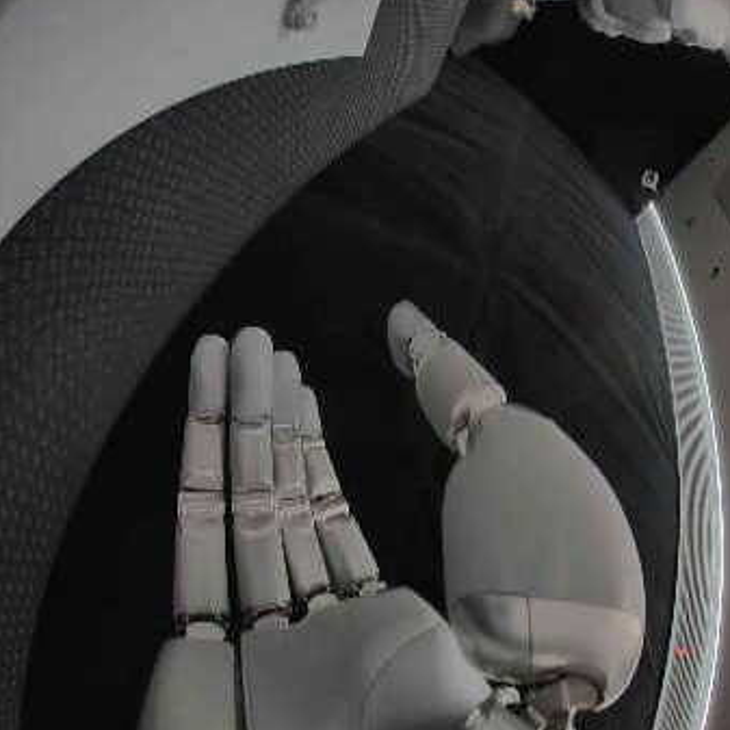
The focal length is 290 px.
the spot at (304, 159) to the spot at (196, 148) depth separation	16.5 cm.
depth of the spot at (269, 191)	31.5 cm.
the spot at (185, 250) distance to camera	22.8 cm.
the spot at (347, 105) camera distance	36.0 cm.
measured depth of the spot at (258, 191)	29.5 cm.
